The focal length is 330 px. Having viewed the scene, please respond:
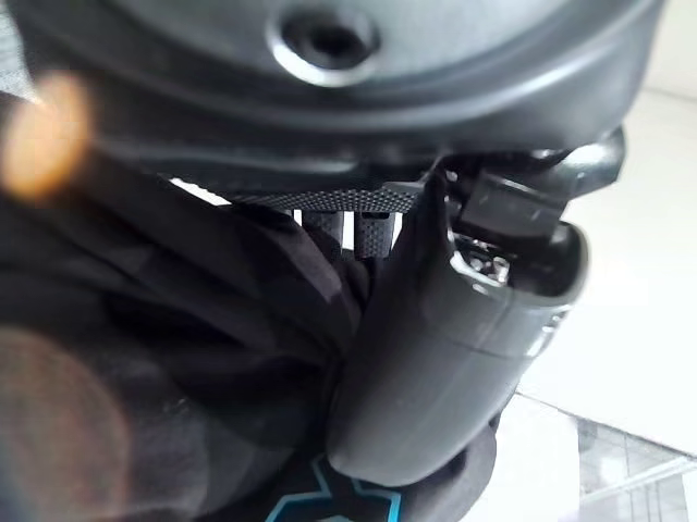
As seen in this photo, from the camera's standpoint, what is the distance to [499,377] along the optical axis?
2.72 inches

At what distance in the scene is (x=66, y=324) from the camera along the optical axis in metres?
0.09

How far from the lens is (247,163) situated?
62 mm

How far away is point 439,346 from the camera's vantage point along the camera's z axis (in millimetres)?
68

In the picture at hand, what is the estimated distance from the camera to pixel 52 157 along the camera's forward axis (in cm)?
7.6

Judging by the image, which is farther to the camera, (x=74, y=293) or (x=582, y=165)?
(x=74, y=293)

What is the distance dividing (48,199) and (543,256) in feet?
0.40

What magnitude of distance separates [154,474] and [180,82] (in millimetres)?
91

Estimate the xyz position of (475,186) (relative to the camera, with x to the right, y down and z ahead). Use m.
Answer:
(0.022, -0.017, 0.065)

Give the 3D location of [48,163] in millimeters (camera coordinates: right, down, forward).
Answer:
(-75, -26, 78)

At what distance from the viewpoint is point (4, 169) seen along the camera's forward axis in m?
0.08

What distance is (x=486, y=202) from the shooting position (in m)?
0.07

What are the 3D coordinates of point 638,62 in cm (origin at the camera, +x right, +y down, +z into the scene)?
(4.0, -3.1, 4.8)

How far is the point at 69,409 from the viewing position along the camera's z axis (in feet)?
0.27

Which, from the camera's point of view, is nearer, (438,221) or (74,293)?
(438,221)

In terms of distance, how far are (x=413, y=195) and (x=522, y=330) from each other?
0.04m

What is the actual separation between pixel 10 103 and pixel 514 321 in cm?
11.7

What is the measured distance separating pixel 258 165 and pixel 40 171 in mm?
61

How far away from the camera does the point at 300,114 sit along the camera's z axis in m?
0.05

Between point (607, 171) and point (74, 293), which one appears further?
point (74, 293)

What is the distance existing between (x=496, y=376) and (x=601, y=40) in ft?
0.19
